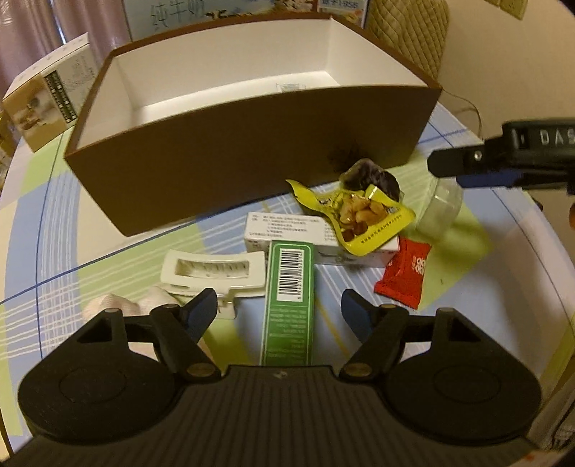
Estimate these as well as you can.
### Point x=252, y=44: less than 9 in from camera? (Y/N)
N

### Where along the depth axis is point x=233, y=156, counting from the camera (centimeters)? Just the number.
20.8

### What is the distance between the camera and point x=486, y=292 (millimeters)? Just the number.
219

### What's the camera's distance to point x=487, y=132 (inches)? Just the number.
27.2

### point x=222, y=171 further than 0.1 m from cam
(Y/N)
Y

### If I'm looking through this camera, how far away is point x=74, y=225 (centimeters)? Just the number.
25.1

